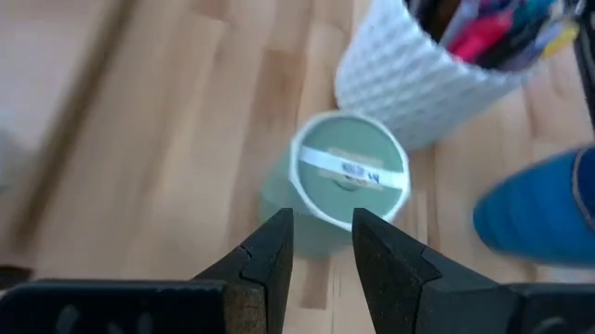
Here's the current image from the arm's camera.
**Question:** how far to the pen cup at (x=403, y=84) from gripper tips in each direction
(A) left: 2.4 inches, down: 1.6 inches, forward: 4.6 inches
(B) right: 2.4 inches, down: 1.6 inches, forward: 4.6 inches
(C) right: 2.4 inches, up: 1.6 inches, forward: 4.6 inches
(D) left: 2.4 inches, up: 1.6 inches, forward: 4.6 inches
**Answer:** C

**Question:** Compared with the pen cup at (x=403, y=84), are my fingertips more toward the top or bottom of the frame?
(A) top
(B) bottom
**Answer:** B

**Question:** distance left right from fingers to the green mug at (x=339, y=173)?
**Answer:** right: 0.5 inches

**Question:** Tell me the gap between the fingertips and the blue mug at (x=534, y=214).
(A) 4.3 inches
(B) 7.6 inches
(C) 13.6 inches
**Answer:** B

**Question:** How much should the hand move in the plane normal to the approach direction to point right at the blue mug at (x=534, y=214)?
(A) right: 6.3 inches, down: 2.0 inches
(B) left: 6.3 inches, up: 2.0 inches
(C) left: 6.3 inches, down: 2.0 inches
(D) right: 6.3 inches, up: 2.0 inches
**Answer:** A

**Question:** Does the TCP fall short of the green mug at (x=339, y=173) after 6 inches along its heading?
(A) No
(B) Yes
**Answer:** A

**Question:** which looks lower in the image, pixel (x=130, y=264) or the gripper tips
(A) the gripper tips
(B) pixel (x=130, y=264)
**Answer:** B

